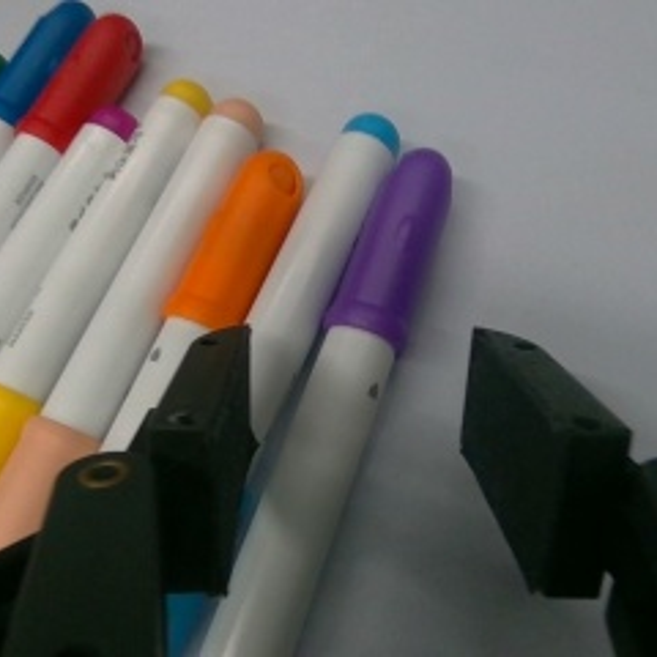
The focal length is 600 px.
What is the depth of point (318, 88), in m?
0.159
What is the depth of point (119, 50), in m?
0.162
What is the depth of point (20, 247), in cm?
13.9
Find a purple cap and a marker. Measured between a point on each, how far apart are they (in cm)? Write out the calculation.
Purple cap: pixel (370, 307), depth ≈ 11.6 cm
Marker: pixel (258, 620), depth ≈ 9.8 cm
Difference in the image plane ≈ 5.7 cm
Depth difference = 11.6 − 9.8 = 1.8 cm
Straight-line distance = √(difference in the image plane² + depth difference²) = √(5.7² + 1.8²) = 6.0 cm
